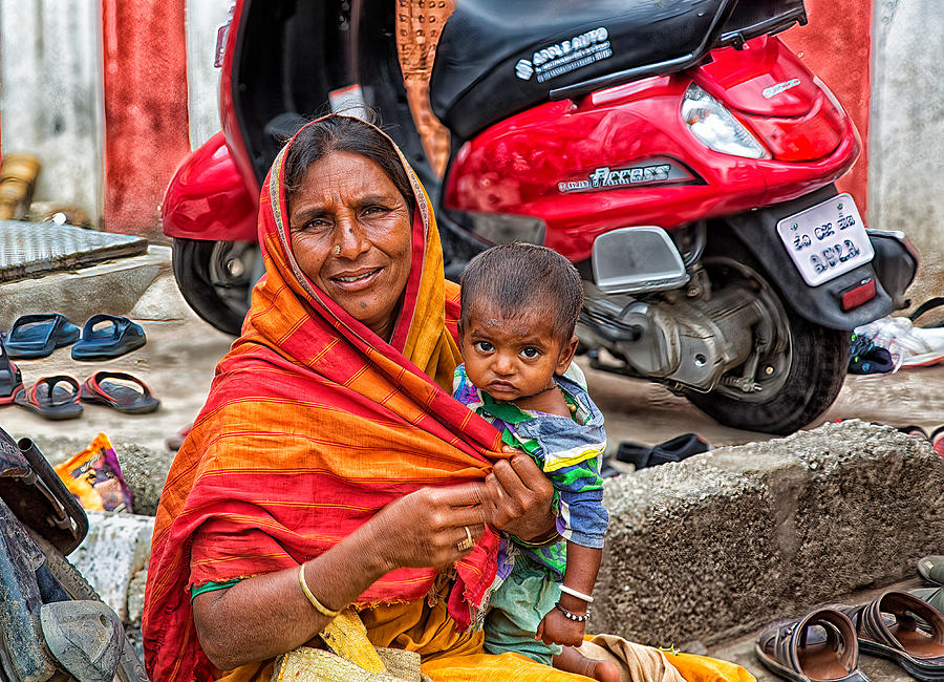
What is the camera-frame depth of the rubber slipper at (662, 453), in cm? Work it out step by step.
Edges: (615, 457), (709, 445)
True span across the view ≈ 36.0 cm
Span in pixels = √((709 - 615)² + (457 - 445)²) = 95 px
Focal length ≈ 1010 px
Distance = focal length · true span / span in pixels = 1010 · 36.0 / 95 = 382.7 cm
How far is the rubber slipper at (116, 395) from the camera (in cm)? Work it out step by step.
Edges: (84, 381), (160, 404)
True span across the view ≈ 34.5 cm
Span in pixels = √((160 - 84)² + (404 - 381)²) = 79 px
Distance = focal length · true span / span in pixels = 1010 · 34.5 / 79 = 441.1 cm
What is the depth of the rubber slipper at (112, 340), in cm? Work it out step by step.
Edges: (73, 344), (145, 344)
True span across the view ≈ 35.3 cm
Span in pixels = 145 - 73 = 72 px
Distance = focal length · true span / span in pixels = 1010 · 35.3 / 72 = 495.2 cm
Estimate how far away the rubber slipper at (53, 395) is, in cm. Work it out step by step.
Edges: (13, 401), (80, 395)
True span across the view ≈ 28.0 cm
Span in pixels = √((80 - 13)² + (401 - 395)²) = 67 px
Distance = focal length · true span / span in pixels = 1010 · 28.0 / 67 = 422.1 cm
